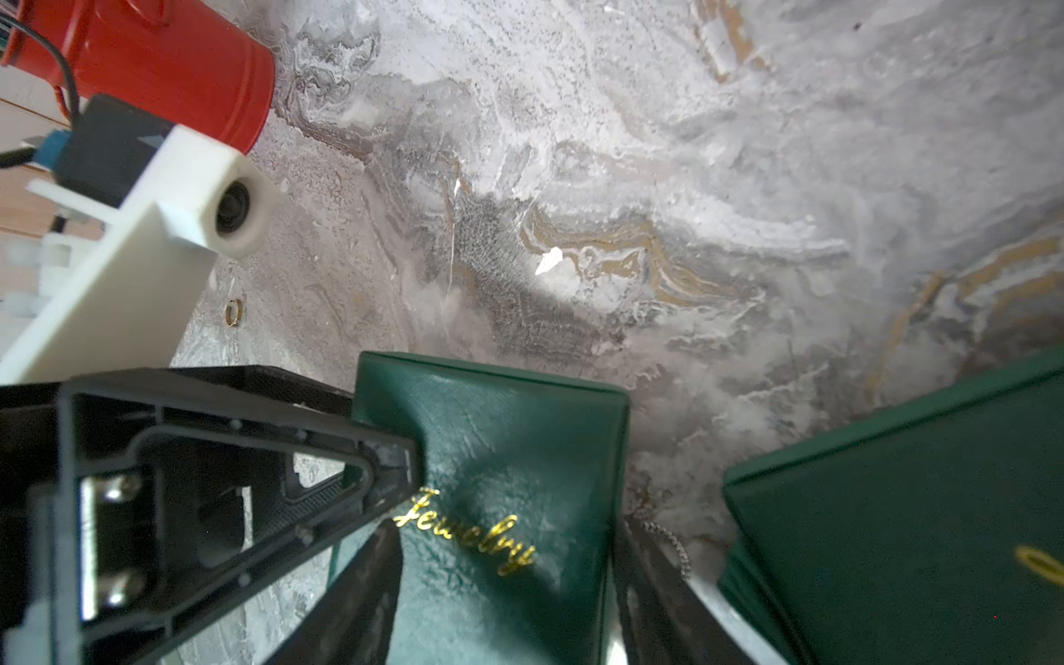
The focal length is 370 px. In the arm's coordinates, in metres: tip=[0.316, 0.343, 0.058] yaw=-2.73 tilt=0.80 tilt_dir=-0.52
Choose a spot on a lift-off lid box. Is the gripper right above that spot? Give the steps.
Lift-off lid box: pixel (506, 454)
Going straight down, the gripper lands at: (513, 539)
Error right in the image ≈ -0.001 m
Error up in the image ≈ 0.020 m
Image right, in the arm's axes = (cos(yaw), sin(yaw)) = (cos(-2.73), sin(-2.73)) = (-0.916, -0.400)
Image up, in the arm's axes = (-sin(yaw), cos(yaw)) = (0.400, -0.916)
Move = error right × image right + error up × image up = -0.001 × (-0.916, -0.400) + 0.020 × (0.400, -0.916) = (0.009, -0.018) m
Target = tip + move = (0.316, 0.343) + (0.009, -0.018) = (0.325, 0.325) m
Distance to move = √(0.009² + (-0.018)²) = 0.02012 m
Lined up (within 0.02 m)? 0.02012 ≥ 0.02, so no
